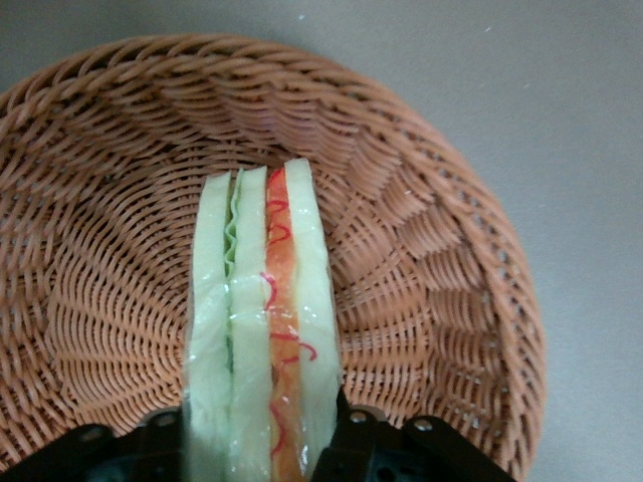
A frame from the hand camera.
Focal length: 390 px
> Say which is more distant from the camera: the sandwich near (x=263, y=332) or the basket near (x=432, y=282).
The basket.
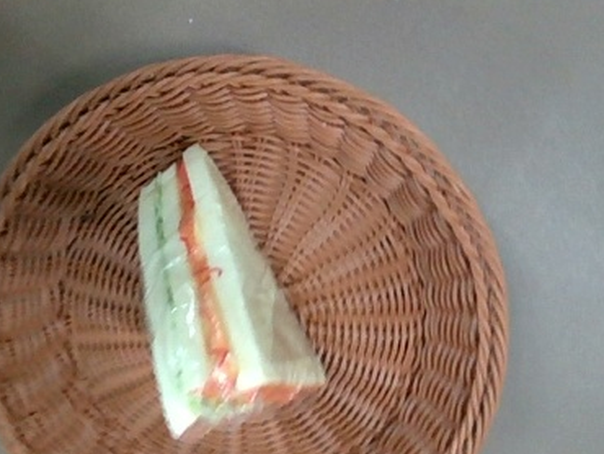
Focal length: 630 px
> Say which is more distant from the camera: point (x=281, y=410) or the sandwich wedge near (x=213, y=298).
Point (x=281, y=410).
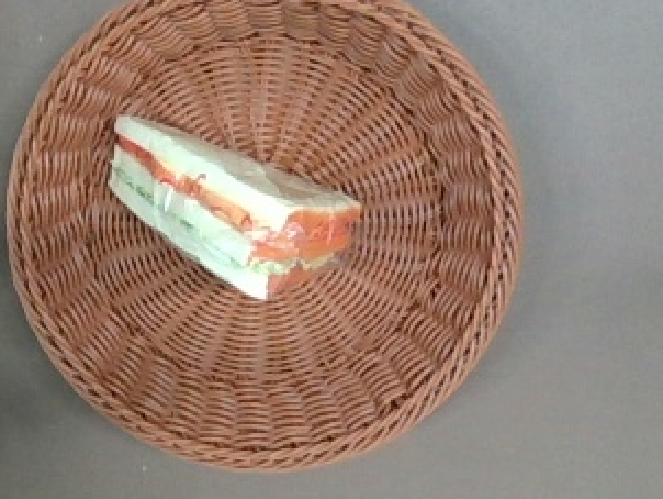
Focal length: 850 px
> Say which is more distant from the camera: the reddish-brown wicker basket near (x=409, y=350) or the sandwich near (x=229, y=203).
The reddish-brown wicker basket.
